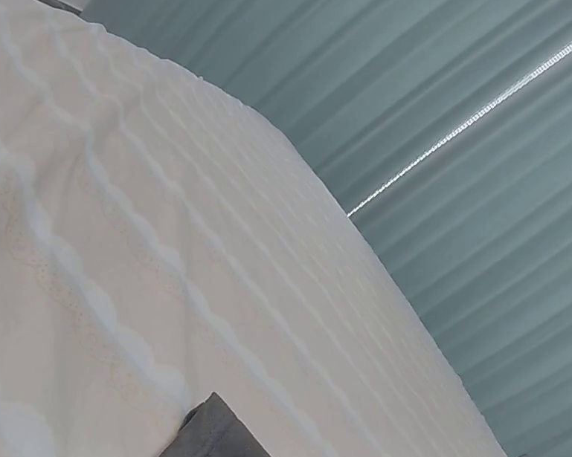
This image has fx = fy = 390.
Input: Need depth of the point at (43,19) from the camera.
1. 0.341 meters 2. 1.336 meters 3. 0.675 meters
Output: 1. 0.341 meters
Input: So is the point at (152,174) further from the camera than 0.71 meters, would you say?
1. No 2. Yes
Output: 1. No
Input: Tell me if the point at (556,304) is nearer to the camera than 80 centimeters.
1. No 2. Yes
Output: 1. No
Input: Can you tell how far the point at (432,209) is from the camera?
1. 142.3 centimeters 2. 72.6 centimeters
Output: 1. 142.3 centimeters
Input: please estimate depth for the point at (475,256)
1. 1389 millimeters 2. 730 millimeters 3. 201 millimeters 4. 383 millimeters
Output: 1. 1389 millimeters
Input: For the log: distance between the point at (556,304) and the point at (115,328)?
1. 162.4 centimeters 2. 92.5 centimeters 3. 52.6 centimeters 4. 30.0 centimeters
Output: 1. 162.4 centimeters
